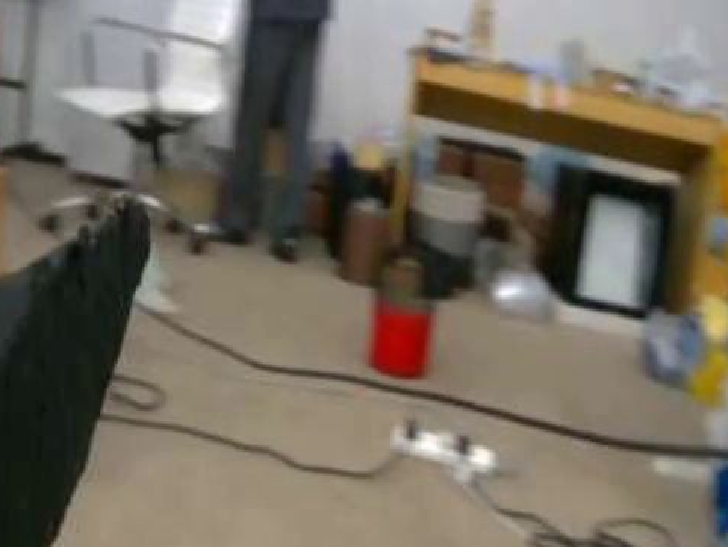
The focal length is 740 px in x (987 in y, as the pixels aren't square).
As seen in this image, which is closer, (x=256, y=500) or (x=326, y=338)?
(x=256, y=500)

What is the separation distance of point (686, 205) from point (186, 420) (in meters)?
2.478

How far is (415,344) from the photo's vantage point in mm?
2069

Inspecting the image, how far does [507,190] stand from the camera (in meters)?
3.694

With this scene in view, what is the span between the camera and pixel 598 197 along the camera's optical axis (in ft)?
9.999

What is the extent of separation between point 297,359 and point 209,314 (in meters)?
0.365

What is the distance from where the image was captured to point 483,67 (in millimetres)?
3085

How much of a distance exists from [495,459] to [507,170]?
2136 millimetres

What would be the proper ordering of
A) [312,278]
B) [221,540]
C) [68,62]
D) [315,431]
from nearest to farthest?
1. [221,540]
2. [315,431]
3. [312,278]
4. [68,62]

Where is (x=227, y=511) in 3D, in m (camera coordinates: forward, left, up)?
(1.316, 0.237, -0.311)

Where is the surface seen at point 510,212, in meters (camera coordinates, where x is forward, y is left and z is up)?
(3.697, -0.747, 0.236)

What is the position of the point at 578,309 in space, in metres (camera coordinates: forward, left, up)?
(3.027, -0.894, -0.109)

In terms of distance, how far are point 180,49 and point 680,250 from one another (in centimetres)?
219.7

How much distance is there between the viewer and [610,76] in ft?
10.581

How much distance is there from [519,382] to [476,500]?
0.784 m

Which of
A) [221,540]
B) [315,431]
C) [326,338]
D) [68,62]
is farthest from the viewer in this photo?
[68,62]

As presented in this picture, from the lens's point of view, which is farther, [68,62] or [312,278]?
[68,62]

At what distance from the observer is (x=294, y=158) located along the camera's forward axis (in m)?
3.180

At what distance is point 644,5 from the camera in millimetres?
4021

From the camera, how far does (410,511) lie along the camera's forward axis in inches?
56.29

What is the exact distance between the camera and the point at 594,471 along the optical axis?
174.4 cm

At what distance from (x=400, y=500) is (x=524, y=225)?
2.474 meters
